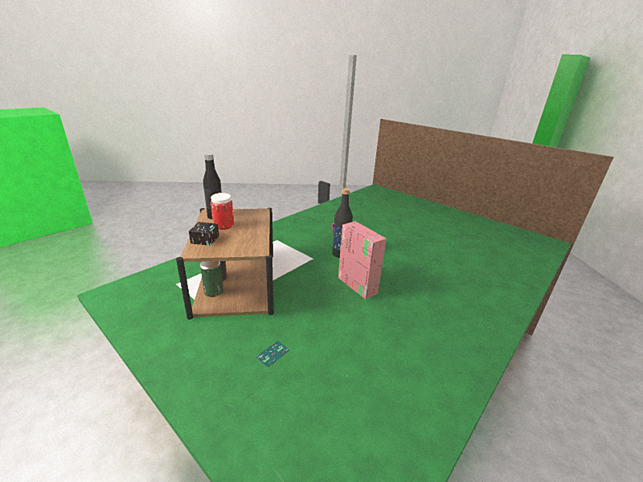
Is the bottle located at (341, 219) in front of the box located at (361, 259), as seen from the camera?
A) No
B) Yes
A)
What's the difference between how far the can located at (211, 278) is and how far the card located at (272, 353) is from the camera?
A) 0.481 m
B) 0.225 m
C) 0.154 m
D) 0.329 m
C)
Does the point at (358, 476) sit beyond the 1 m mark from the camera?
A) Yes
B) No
B)
